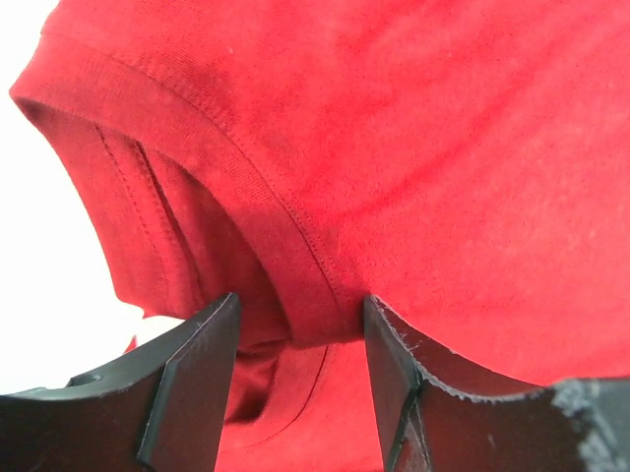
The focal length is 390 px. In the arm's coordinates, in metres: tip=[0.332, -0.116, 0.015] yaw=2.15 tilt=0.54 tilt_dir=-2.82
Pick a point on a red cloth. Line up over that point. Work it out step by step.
Red cloth: pixel (305, 157)
Where the gripper would land: (300, 302)
Offset right in the image ≈ 0.001 m
Offset up in the image ≈ 0.056 m
Image right, in the arm's axes = (cos(yaw), sin(yaw)) = (cos(2.15), sin(2.15)) = (-0.547, 0.837)
Image up, in the arm's axes = (-sin(yaw), cos(yaw)) = (-0.837, -0.547)
Move = offset right × image right + offset up × image up = 0.001 × (-0.547, 0.837) + 0.056 × (-0.837, -0.547) = (-0.047, -0.030) m
New position = tip + move = (0.332, -0.116) + (-0.047, -0.030) = (0.285, -0.146) m
Distance to move = √((-0.047)² + (-0.030)²) = 0.056 m
Lined up to begin with (within 0.02 m)? 0.056 ≥ 0.02, so no
